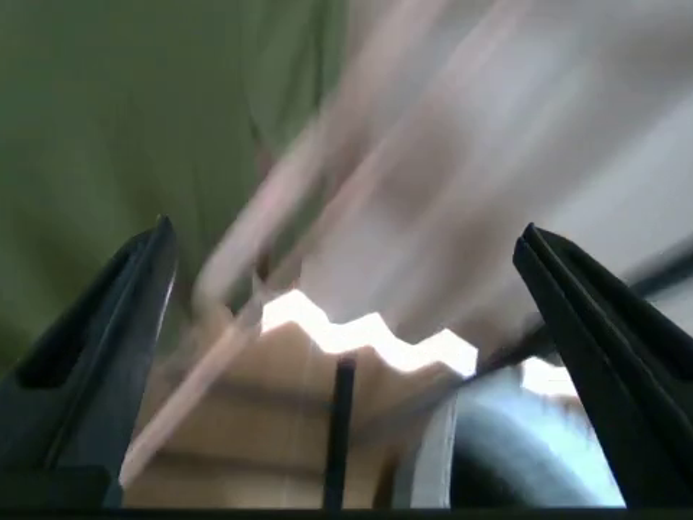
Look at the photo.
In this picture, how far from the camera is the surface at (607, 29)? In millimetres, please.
419 millimetres
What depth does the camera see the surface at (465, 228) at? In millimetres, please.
702 millimetres
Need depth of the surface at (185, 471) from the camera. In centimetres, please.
90.8 centimetres
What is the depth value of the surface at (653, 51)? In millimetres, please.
433 millimetres
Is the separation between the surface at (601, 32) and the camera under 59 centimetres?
yes
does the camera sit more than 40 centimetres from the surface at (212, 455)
yes
